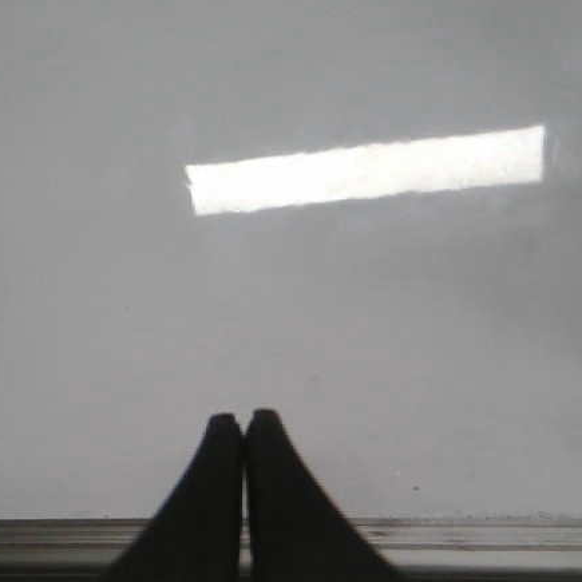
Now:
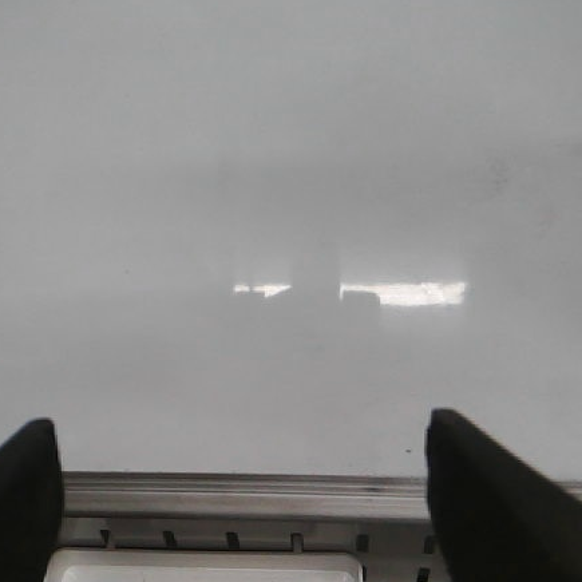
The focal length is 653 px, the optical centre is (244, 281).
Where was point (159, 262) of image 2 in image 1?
[157, 297]
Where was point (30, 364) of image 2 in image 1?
[18, 401]
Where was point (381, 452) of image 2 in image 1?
[386, 490]
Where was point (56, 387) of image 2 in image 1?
[42, 424]
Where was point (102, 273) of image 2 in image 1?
[100, 309]
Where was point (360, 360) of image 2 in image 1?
[357, 389]
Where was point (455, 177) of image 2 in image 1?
[437, 213]
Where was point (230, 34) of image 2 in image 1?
[231, 107]
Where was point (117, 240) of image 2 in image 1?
[118, 278]
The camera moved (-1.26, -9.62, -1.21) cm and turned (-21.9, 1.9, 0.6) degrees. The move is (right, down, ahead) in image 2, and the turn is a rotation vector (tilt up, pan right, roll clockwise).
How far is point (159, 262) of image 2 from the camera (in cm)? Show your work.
Match in image 1: (157, 297)
Lens distortion: small
With the camera's turn undone = (157, 297) rotated by (21.9, -1.9, -0.6) degrees = (127, 37)
Shift in y = 37 − 262 = -225 px
Pixels from centre = 37 − 281 = -244 px
Depth = (focal length × move down − pixels from centre × move ahead) / shift = (653 × (-9.62) − (-244) × (-1.21)) / (-225) = (-6281.86 − 295.24) / (-225) = -6577.1 / (-225) = 29.2 cm
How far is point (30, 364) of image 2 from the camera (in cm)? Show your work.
Match in image 1: (18, 401)
Lens distortion: small
With the camera's turn undone = (18, 401) rotated by (21.9, -1.9, -0.6) degrees = (-7, 151)
Shift in y = 151 − 364 = -213 px
Pixels from centre = 151 − 281 = -130 px
Depth = (focal length × move down − pixels from centre × move ahead) / shift = (653 × (-9.62) − (-130) × (-1.21)) / (-213) = (-6281.86 − 157.3) / (-213) = -6439.16 / (-213) = 30.2 cm
